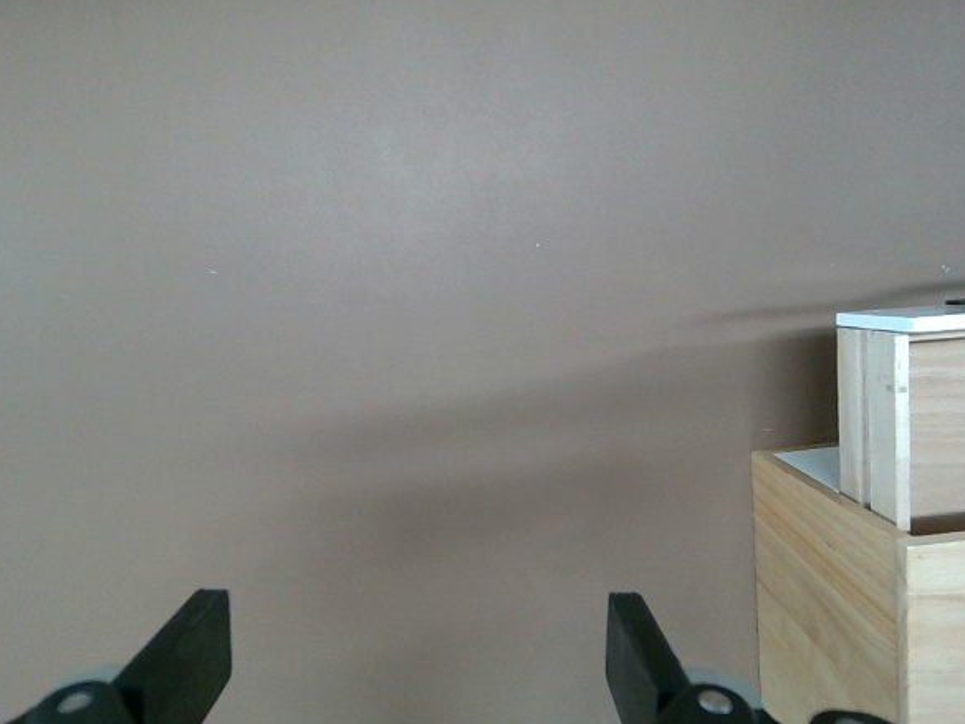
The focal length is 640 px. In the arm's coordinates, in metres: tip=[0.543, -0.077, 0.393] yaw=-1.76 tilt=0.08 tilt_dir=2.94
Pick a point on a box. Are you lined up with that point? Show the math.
Box: pixel (871, 605)
Spot straight below the gripper: (451, 356)
Offset right in the image ≈ 0.278 m
Offset up in the image ≈ -0.143 m
Image right, in the arm's axes = (cos(yaw), sin(yaw)) = (cos(-1.76), sin(-1.76)) = (-0.188, -0.982)
Image up, in the arm's axes = (-sin(yaw), cos(yaw)) = (0.982, -0.188)
Move = offset right × image right + offset up × image up = 0.278 × (-0.188, -0.982) + (-0.143) × (0.982, -0.188) = (-0.193, -0.246) m
Target = tip + move = (0.543, -0.077) + (-0.193, -0.246) = (0.350, -0.323) m
Distance to move = √((-0.193)² + (-0.246)²) = 0.313 m
Lined up (within 0.02 m)? 0.313 ≥ 0.02, so no
